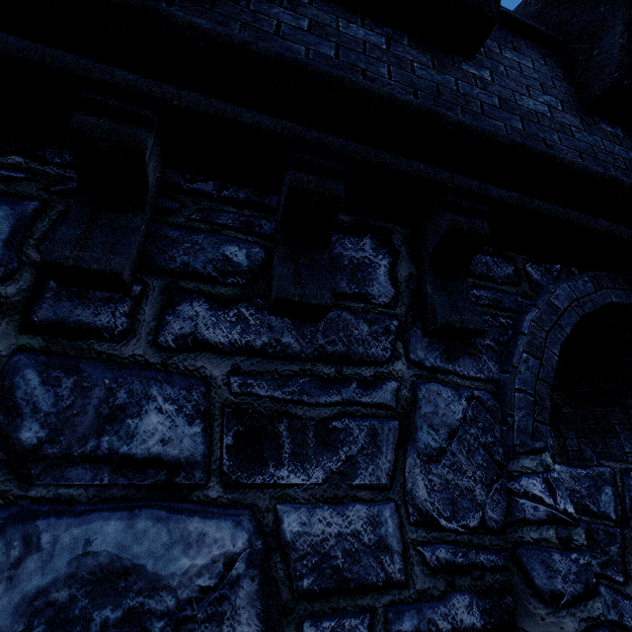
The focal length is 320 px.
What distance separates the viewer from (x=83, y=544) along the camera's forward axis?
1.21 meters

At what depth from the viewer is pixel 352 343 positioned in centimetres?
185

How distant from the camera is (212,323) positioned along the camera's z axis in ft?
5.40

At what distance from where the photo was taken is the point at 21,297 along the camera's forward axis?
1.42 meters

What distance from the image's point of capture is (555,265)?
270 cm

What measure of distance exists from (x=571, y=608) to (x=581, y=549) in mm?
270

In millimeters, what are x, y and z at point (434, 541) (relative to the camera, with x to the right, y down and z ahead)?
(599, 1146, 1604)

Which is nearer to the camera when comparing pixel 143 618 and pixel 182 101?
pixel 143 618

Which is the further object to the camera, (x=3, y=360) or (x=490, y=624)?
(x=490, y=624)

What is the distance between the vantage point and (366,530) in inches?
60.1

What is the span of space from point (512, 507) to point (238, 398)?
163 centimetres

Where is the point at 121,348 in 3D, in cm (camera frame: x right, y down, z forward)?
(-91, 15, 148)

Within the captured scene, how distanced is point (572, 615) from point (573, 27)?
457 centimetres

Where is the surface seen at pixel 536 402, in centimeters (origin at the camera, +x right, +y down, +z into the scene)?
(141, 55, 202)

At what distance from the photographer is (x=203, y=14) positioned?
67.7 inches

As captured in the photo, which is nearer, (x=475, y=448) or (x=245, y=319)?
(x=245, y=319)

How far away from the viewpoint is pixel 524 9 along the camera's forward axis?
3.60 m

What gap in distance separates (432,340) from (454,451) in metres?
0.66

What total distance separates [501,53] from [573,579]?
3.70m

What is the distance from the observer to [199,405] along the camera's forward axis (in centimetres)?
149

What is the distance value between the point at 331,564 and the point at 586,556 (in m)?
1.32

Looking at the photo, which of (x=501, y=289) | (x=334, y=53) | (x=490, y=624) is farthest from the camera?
(x=501, y=289)

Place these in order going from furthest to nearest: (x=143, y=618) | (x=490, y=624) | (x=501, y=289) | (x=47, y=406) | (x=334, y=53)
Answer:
(x=501, y=289)
(x=334, y=53)
(x=490, y=624)
(x=47, y=406)
(x=143, y=618)
